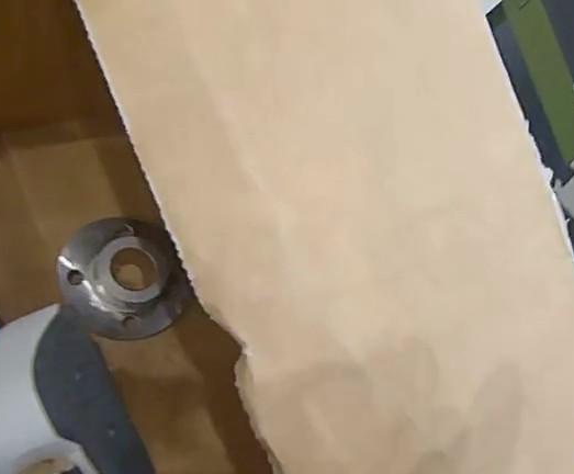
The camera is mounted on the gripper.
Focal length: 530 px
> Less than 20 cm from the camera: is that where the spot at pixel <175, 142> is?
Yes
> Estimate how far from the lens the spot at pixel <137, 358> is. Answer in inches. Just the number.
9.9
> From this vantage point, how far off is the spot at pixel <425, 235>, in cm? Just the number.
15.6
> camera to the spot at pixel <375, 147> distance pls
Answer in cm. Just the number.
15.7
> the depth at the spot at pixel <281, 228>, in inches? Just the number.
5.6
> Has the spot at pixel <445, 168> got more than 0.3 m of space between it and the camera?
No
